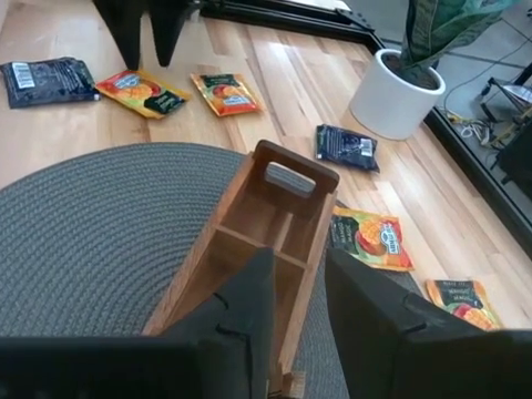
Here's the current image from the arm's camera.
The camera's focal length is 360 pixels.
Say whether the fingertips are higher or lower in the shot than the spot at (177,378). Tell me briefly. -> The fingertips are higher in the shot.
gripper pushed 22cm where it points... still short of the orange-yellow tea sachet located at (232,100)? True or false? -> true
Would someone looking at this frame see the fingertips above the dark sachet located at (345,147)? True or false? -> False.
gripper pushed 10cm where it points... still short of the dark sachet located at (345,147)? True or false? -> true
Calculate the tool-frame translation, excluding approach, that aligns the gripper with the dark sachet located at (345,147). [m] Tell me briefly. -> It's 0.074m right and 0.030m down in the gripper's frame.
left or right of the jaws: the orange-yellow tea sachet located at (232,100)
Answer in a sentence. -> To line up with the orange-yellow tea sachet located at (232,100), the gripper must shift left.
